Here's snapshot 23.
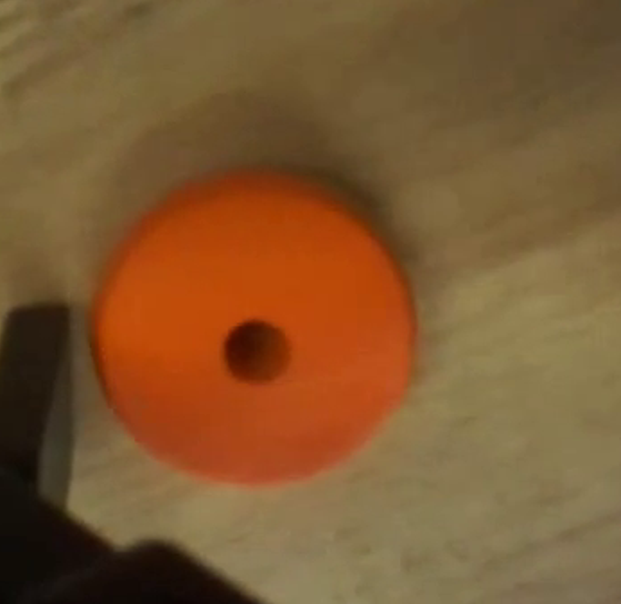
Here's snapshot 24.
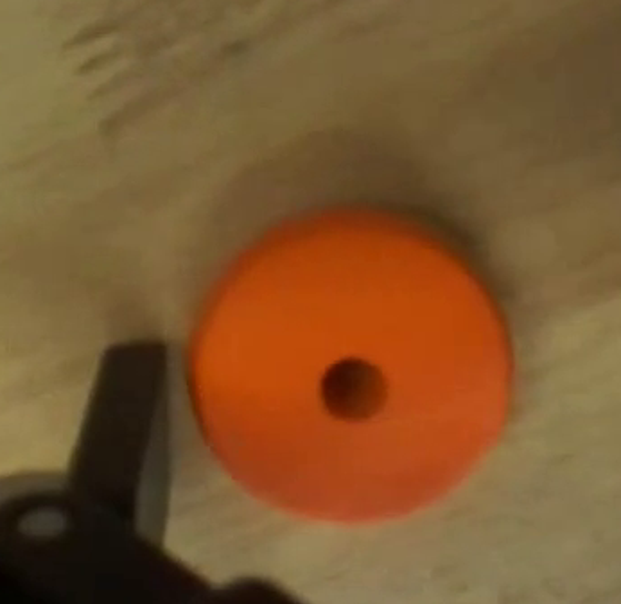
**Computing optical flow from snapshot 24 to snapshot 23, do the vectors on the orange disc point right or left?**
left

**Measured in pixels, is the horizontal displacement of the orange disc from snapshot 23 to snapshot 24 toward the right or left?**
right

